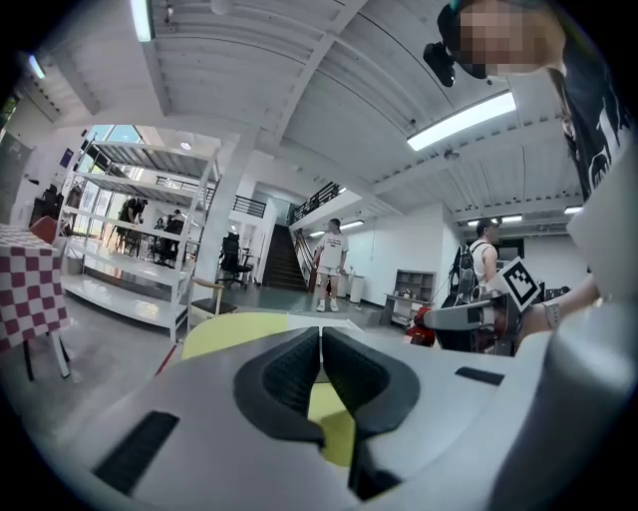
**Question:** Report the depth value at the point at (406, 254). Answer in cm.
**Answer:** Around 315.9 cm

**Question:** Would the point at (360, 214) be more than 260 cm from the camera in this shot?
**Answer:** Yes

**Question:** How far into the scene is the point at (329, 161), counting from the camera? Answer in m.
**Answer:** Around 2.307 m

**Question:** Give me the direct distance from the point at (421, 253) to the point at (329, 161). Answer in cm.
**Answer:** Around 257.4 cm

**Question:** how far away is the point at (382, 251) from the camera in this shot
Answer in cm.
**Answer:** Around 375.3 cm

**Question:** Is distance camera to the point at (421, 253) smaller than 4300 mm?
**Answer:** Yes

